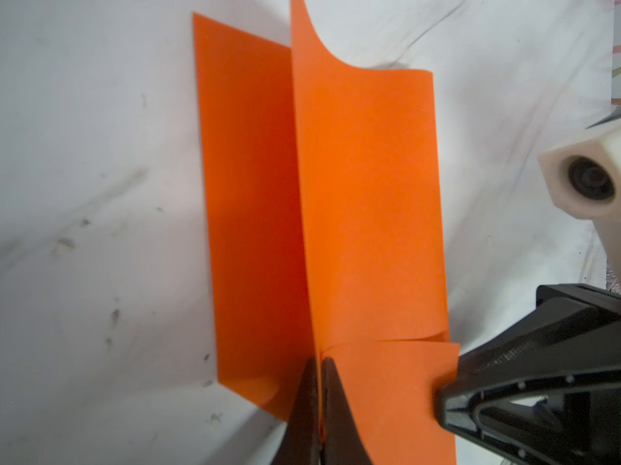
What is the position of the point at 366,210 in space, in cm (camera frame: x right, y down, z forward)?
(2.3, -0.8, 10.5)

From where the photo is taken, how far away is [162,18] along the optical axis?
0.07 metres

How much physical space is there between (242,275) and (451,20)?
0.16 meters

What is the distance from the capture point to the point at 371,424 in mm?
106

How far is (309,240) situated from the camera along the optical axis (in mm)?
92

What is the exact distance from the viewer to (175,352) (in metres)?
0.07

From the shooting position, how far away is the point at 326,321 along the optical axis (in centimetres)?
9.9

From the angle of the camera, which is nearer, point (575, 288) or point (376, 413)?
point (376, 413)

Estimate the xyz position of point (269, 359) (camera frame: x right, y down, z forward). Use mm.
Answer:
(-13, 39, 88)

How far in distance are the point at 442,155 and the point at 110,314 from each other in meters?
0.15

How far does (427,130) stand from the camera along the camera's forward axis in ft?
0.37

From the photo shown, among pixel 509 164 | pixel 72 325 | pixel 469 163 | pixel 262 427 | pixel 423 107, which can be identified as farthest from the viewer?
pixel 509 164

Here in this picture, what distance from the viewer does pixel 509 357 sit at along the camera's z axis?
0.349 ft

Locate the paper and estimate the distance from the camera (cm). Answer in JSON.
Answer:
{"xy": [371, 209], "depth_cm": 10.6}

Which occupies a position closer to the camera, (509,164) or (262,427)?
(262,427)

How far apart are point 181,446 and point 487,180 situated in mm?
200

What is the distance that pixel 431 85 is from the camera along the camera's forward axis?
0.11 metres

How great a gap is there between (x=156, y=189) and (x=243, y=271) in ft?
0.10
